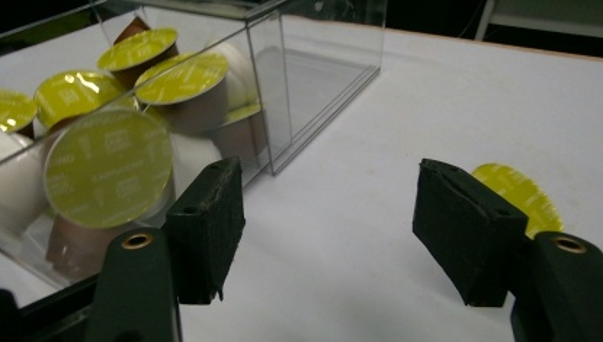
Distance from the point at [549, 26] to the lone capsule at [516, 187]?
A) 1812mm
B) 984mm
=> A
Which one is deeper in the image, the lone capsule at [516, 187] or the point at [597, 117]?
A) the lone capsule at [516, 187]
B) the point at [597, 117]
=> B
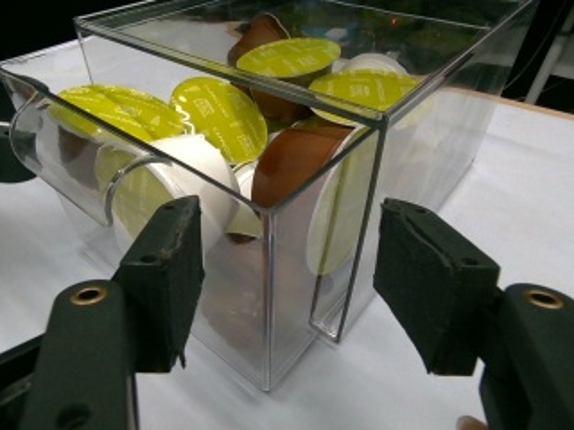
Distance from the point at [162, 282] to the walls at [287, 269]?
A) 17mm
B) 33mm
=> B
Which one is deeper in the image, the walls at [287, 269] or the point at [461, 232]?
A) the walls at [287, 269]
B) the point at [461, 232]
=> B
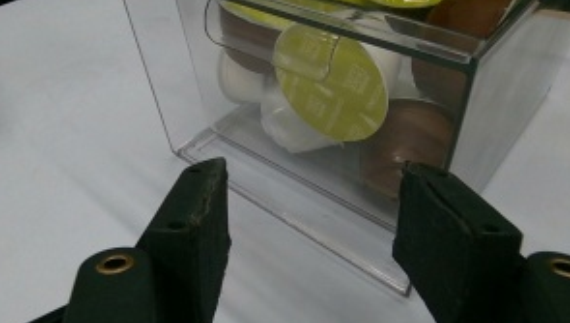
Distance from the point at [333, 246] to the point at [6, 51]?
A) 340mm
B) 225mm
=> A
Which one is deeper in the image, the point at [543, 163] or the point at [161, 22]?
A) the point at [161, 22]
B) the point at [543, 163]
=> B
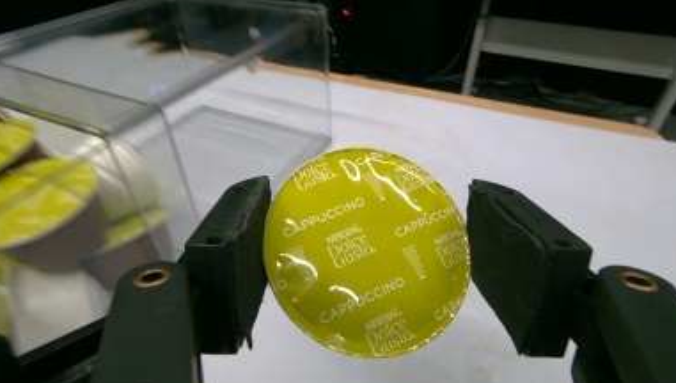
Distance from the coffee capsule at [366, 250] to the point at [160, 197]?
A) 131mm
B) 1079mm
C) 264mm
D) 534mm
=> A
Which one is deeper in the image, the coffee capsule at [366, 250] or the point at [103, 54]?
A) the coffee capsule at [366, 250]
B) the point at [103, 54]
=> B
